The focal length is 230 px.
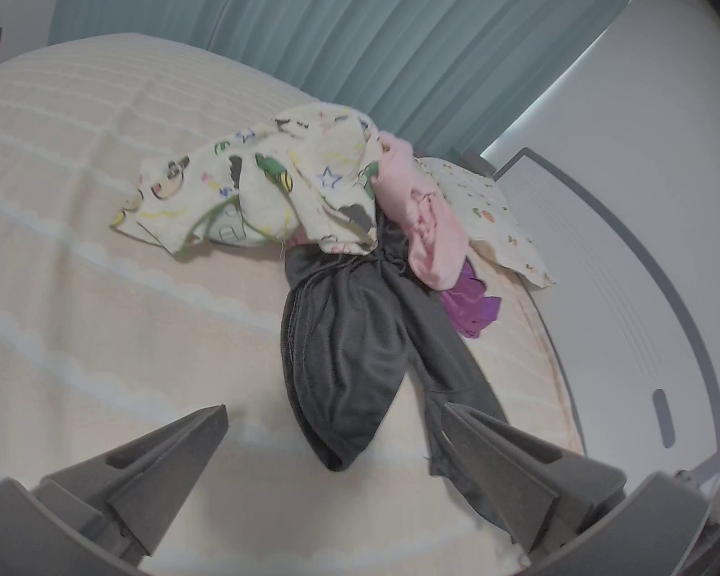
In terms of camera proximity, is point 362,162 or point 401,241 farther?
point 401,241

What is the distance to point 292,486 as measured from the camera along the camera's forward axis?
0.354 feet

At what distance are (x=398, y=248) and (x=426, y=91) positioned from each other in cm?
139.6

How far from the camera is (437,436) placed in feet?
0.598

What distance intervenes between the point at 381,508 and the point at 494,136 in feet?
5.858

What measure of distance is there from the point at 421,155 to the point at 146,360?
1.615 meters

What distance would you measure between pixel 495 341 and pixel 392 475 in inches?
13.40

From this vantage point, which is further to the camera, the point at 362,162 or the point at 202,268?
the point at 362,162

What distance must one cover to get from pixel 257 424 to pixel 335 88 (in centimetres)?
150.4

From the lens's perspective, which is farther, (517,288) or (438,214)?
(517,288)

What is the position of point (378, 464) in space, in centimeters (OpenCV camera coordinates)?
(1.6, 13.0, 14.7)

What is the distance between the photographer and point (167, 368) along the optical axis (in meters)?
0.104

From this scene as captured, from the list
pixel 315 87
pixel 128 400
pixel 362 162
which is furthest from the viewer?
pixel 315 87

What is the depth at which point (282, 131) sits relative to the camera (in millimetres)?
229

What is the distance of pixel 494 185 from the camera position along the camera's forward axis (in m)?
1.024

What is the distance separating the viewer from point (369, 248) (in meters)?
0.211

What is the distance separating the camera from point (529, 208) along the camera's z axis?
0.879 m

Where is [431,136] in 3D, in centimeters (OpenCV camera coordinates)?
(46.7, -94.3, 130.5)

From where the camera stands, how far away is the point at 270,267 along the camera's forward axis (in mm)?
192

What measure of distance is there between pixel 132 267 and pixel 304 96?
3.143 ft

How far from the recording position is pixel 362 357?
0.173 meters

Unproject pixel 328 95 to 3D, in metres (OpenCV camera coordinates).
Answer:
(-0.145, -1.072, 1.076)

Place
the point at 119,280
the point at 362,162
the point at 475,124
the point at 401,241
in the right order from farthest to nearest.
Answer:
1. the point at 475,124
2. the point at 401,241
3. the point at 362,162
4. the point at 119,280
